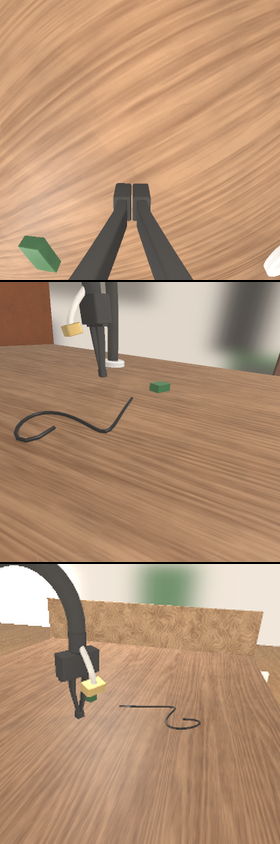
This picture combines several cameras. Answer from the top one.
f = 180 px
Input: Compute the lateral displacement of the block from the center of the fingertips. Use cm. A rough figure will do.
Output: Left by 10 centimeters
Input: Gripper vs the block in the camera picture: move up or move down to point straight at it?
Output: Down
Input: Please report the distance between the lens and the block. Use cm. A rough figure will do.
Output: 15 centimeters
